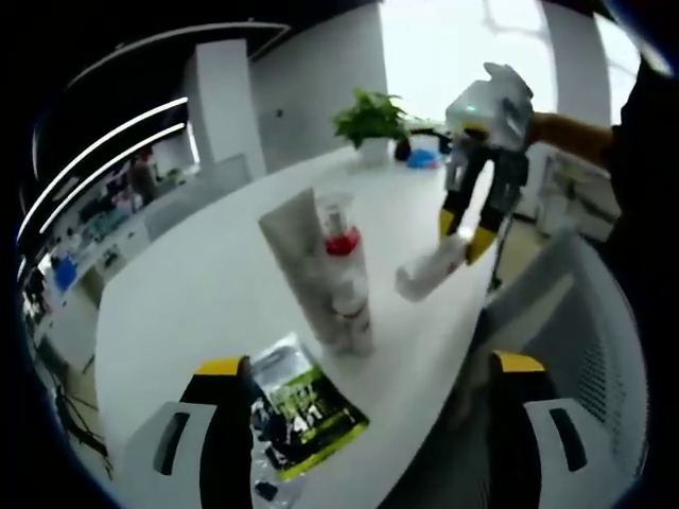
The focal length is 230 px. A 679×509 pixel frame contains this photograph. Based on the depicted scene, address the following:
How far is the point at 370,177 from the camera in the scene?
2.611ft

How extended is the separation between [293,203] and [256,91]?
353.0 centimetres

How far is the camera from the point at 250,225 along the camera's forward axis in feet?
1.961

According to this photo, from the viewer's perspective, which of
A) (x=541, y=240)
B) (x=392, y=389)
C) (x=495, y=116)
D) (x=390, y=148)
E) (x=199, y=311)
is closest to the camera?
(x=495, y=116)

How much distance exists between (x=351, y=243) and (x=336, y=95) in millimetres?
2653

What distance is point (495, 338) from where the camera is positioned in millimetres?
240

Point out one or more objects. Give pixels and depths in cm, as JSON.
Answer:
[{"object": "small bottle", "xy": [355, 318], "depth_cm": 20.4}, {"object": "red collar", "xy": [342, 246], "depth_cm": 21.1}, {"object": "potted plant", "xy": [371, 117], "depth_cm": 84.1}, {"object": "tall white tube", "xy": [297, 265], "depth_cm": 17.1}, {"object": "white table", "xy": [202, 286], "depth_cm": 39.3}]

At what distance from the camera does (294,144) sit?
2.717 metres

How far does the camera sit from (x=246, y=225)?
0.602 metres

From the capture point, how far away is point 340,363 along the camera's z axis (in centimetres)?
24.5

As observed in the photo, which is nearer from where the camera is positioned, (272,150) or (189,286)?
(189,286)

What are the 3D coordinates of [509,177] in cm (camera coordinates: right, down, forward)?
(14.3, -8.0, 17.1)

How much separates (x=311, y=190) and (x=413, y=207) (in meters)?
0.421

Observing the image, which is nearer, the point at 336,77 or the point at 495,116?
the point at 495,116

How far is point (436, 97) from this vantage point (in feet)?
5.369

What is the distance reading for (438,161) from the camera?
840 millimetres

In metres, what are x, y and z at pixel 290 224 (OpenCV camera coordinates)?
(-0.052, -0.027, 0.160)

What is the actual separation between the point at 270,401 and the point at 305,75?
3.080 meters
